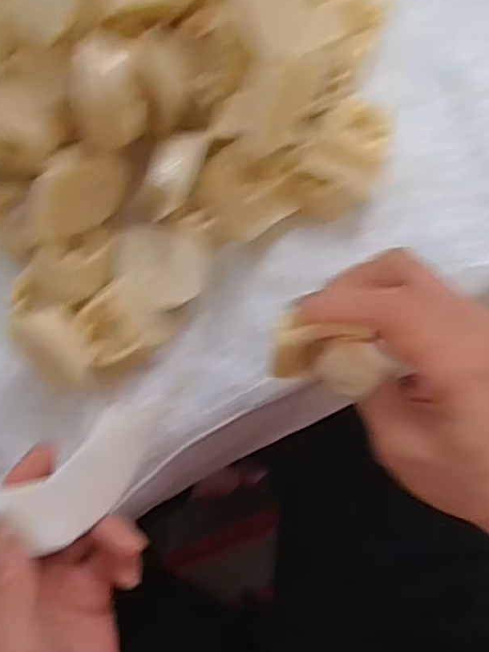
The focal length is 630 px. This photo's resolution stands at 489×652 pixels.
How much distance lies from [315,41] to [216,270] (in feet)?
0.360

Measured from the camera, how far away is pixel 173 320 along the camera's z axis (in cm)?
31.1

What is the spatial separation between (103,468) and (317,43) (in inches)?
8.43

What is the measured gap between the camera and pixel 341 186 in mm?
322

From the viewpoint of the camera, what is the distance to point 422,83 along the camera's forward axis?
349 mm

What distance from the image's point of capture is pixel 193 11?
0.965 feet

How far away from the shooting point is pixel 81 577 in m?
0.267

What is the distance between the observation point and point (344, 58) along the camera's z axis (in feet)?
1.062

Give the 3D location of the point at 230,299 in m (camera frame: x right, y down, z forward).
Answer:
(-0.008, -0.011, 0.327)

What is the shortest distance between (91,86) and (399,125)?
0.513 feet

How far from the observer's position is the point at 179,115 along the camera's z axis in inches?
12.15

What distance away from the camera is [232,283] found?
32.7cm

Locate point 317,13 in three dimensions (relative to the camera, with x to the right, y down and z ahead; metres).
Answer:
(0.031, -0.140, 0.321)

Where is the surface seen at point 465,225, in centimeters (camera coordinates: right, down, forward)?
(10.8, -4.6, 33.4)

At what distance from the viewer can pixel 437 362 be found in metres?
0.229

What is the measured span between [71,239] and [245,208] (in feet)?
0.277
